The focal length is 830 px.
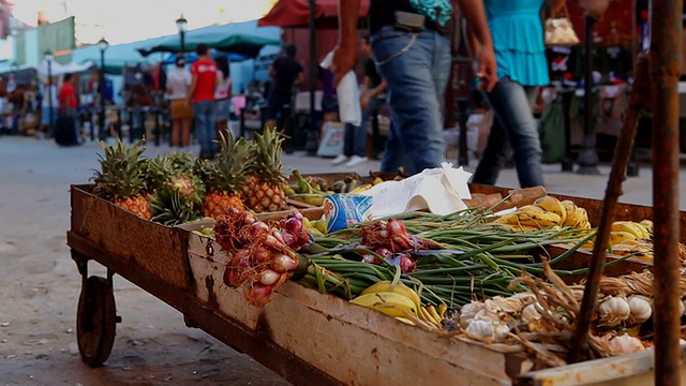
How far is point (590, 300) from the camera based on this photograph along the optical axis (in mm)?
1585

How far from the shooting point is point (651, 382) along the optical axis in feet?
5.19

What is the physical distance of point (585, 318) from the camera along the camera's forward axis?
1.59m

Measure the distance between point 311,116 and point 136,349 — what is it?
12.0m

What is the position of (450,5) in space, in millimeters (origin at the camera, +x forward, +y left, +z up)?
(5172, -669, 1162)

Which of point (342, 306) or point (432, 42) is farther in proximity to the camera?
point (432, 42)

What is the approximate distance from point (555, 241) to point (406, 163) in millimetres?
2677

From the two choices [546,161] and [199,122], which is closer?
[546,161]

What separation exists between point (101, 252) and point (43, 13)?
5085cm

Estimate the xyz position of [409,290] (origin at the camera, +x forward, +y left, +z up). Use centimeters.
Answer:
(212, -17, -25)

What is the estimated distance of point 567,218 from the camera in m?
3.22

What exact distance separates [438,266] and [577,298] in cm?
60

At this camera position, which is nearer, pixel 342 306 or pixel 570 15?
pixel 342 306

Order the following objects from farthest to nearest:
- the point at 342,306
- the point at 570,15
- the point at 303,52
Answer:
the point at 303,52
the point at 570,15
the point at 342,306

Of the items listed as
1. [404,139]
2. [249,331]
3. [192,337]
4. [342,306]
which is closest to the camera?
[342,306]

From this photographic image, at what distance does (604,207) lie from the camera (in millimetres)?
1557

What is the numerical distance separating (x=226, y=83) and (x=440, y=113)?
1316 cm

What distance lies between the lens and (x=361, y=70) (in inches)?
727

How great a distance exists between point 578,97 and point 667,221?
464 inches

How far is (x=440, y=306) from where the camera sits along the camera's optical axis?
7.20 feet

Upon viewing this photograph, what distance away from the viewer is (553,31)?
7445 millimetres

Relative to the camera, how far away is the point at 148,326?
434 cm

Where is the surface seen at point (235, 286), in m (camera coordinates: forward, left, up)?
(2.15, 0.28, -0.24)
